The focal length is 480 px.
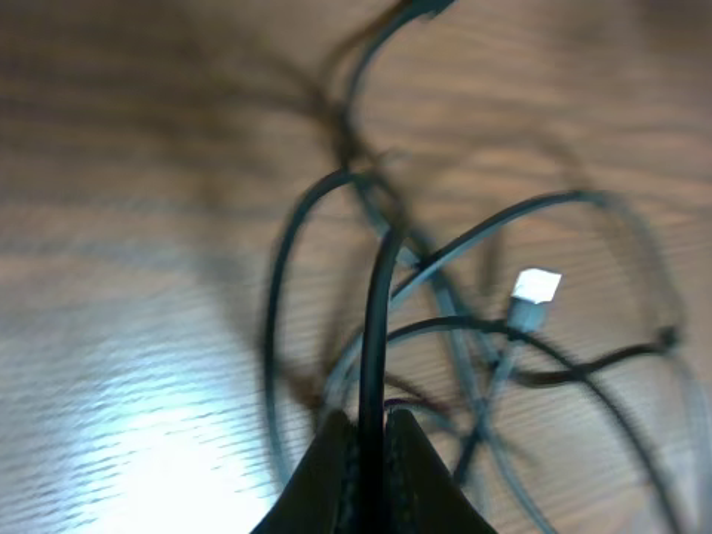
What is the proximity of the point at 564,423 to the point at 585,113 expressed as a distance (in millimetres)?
165

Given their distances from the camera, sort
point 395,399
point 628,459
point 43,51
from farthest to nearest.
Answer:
point 628,459 → point 395,399 → point 43,51

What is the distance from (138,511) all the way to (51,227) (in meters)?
0.10

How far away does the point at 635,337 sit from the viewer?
28.1 cm

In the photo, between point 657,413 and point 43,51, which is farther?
point 657,413

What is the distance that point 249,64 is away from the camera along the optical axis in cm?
15.6

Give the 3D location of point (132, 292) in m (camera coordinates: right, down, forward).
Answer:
(-0.070, 0.008, 0.151)

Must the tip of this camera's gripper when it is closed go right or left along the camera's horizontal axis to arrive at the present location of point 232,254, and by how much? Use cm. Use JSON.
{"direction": "left", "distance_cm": 4.3}

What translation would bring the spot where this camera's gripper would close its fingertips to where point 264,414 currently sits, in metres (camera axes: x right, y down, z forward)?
(-0.035, 0.021, 0.083)

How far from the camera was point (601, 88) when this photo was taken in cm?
23.3

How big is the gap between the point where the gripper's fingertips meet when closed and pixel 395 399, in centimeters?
11.4

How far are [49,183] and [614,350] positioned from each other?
282 millimetres

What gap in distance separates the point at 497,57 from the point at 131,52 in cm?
14.2

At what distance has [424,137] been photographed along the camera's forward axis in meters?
0.19

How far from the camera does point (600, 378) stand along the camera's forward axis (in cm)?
27.1

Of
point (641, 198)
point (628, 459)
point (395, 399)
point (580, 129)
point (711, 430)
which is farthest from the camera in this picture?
point (711, 430)

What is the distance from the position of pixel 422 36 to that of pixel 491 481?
211mm

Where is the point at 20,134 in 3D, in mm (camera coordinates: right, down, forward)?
(-91, -36, 132)

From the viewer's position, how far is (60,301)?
0.14 m

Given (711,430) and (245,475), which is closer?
(245,475)

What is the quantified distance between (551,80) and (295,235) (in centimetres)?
14.0

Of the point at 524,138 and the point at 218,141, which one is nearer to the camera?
the point at 218,141

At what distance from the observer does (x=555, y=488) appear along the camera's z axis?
269mm

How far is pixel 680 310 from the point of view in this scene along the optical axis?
299 mm

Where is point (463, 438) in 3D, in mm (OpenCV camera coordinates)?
(51, 82, 228)

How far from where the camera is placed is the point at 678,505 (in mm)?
340

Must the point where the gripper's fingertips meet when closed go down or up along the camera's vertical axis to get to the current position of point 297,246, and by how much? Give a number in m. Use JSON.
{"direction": "up", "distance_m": 0.041}
